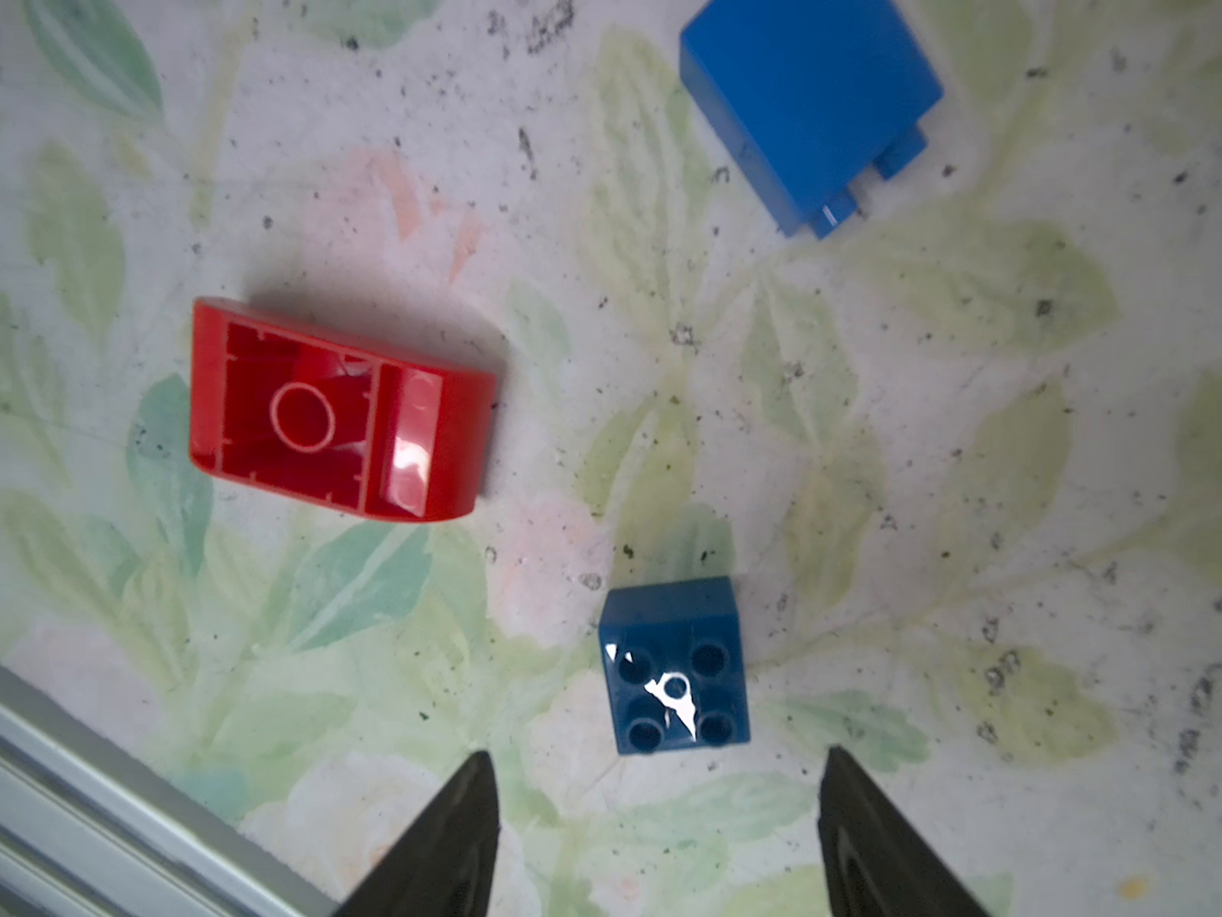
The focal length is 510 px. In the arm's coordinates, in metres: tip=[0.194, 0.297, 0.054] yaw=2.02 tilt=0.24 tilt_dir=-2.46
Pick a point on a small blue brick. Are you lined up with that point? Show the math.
Small blue brick: pixel (675, 667)
Going straight down, the gripper lands at: (669, 683)
Gap right in the picture: about 0.001 m
Gap up in the picture: about 0.004 m
Picture right, in the arm's axes = (cos(yaw), sin(yaw)) = (cos(2.02), sin(2.02)) = (-0.434, 0.901)
Picture up, in the arm's axes = (-sin(yaw), cos(yaw)) = (-0.901, -0.434)
Move = gap right * picture right + gap up * picture up = 0.001 * (-0.434, 0.901) + 0.004 * (-0.901, -0.434) = (-0.004, -0.001) m
New position = tip + move = (0.194, 0.297) + (-0.004, -0.001) = (0.190, 0.296) m
Distance to move = sqrt((-0.004)^2 + (-0.001)^2) = 0.004 m
Lined up (within 0.02 m)? 0.004 < 0.02, so yes
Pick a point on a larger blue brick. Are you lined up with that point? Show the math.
Larger blue brick: pixel (808, 105)
Going straight down, the gripper lands at: (669, 683)
Gap right in the picture: about 0.025 m
Gap up in the picture: about 0.111 m
Picture right, in the arm's axes = (cos(yaw), sin(yaw)) = (cos(2.02), sin(2.02)) = (-0.434, 0.901)
Picture up, in the arm's axes = (-sin(yaw), cos(yaw)) = (-0.901, -0.434)
Move = gap right * picture right + gap up * picture up = 0.025 * (-0.434, 0.901) + 0.111 * (-0.901, -0.434) = (-0.111, -0.026) m
New position = tip + move = (0.194, 0.297) + (-0.111, -0.026) = (0.083, 0.271) m
Distance to move = sqrt((-0.111)^2 + (-0.026)^2) = 0.114 m
Lined up (within 0.02 m)? 0.114 >= 0.02, so no
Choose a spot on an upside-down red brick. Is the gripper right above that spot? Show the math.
Upside-down red brick: pixel (339, 412)
Going straight down, the gripper lands at: (669, 683)
Gap right in the picture: about -0.076 m
Gap up in the picture: about 0.058 m
Picture right, in the arm's axes = (cos(yaw), sin(yaw)) = (cos(2.02), sin(2.02)) = (-0.434, 0.901)
Picture up, in the arm's axes = (-sin(yaw), cos(yaw)) = (-0.901, -0.434)
Move = gap right * picture right + gap up * picture up = -0.076 * (-0.434, 0.901) + 0.058 * (-0.901, -0.434) = (-0.019, -0.094) m
New position = tip + move = (0.194, 0.297) + (-0.019, -0.094) = (0.175, 0.203) m
Distance to move = sqrt((-0.019)^2 + (-0.094)^2) = 0.096 m
Lined up (within 0.02 m)? 0.096 >= 0.02, so no
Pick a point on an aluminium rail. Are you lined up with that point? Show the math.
Aluminium rail: pixel (59, 792)
Going straight down, the gripper lands at: (669, 683)
Gap right in the picture: about -0.194 m
Gap up in the picture: about -0.057 m
Picture right, in the arm's axes = (cos(yaw), sin(yaw)) = (cos(2.02), sin(2.02)) = (-0.434, 0.901)
Picture up, in the arm's axes = (-sin(yaw), cos(yaw)) = (-0.901, -0.434)
Move = gap right * picture right + gap up * picture up = -0.194 * (-0.434, 0.901) + (-0.057) * (-0.901, -0.434) = (0.136, -0.150) m
New position = tip + move = (0.194, 0.297) + (0.136, -0.150) = (0.330, 0.147) m
Distance to move = sqrt(0.136^2 + (-0.150)^2) = 0.202 m
Lined up (within 0.02 m)? 0.202 >= 0.02, so no
